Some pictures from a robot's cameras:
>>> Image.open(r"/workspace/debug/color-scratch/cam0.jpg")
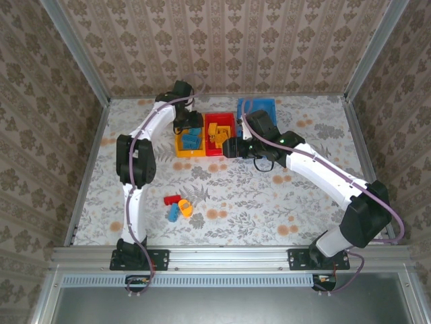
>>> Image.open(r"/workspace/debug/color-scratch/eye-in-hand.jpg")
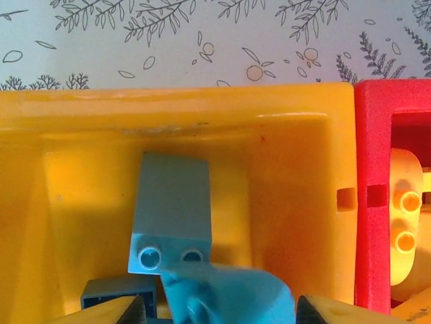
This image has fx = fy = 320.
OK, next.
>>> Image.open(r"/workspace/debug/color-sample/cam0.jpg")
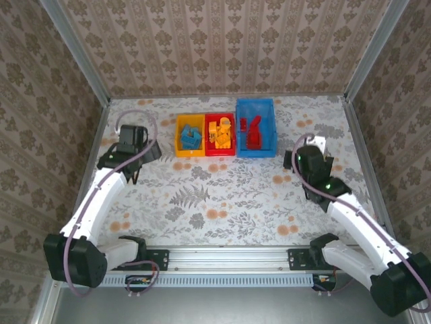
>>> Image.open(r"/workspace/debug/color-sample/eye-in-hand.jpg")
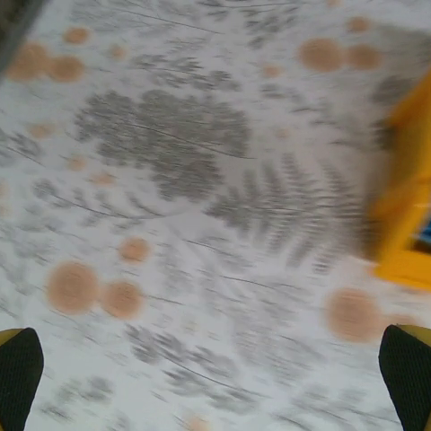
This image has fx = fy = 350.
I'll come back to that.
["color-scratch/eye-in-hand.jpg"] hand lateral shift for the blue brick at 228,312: 0.1 inches to the right
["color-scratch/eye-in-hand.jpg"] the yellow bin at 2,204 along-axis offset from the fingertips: 0.7 inches
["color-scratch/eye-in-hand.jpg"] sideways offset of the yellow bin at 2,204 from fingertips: 2.7 inches to the left
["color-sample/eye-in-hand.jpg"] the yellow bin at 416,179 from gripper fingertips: 7.7 inches
